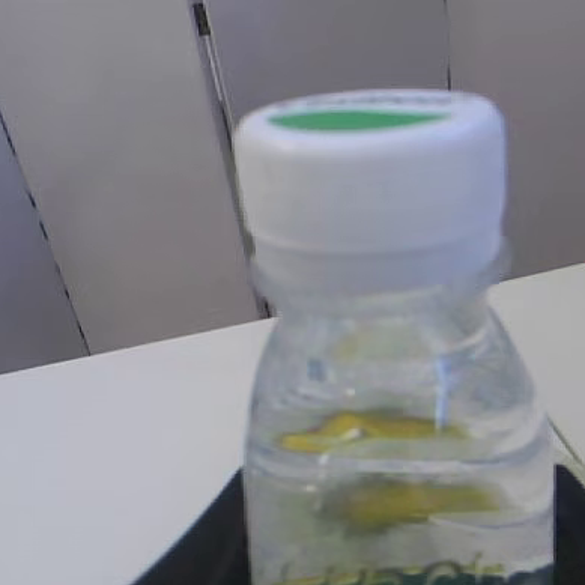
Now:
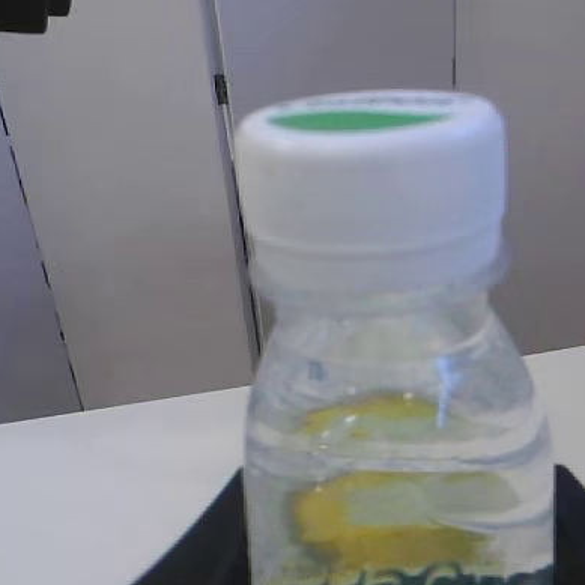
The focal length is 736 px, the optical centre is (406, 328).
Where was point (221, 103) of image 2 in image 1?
[203, 34]
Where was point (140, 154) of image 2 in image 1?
[124, 95]
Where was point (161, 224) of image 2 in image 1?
[153, 168]
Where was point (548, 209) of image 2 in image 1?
[549, 127]
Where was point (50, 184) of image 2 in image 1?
[36, 132]
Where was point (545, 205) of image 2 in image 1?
[546, 122]
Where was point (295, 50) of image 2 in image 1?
out of view
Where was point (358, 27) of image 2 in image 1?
out of view
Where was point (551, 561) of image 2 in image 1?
on the gripper
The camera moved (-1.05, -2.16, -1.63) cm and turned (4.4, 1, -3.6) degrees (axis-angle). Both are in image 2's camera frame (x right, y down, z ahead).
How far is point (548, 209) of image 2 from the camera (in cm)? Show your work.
In image 1: (549, 127)
Lens distortion: small
Corrected for the turn = (549, 127) rotated by (-4.4, -1, 3.6) degrees = (544, 196)
Disparity in y = 196 - 209 = -13 px
Pixels from centre = 196 - 328 = -132 px
Depth = (focal length · move down - pixels from centre · move ahead) / disparity = (736 · (-2.16) - (-132) · (-1.63)) / (-13) = (-1589.76 - 215.16) / (-13) = -1804.92 / (-13) = 138.8 cm
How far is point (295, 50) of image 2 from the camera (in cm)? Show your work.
In image 1: out of view, so can't triangulate
Estimated depth ≈ 118.6 cm
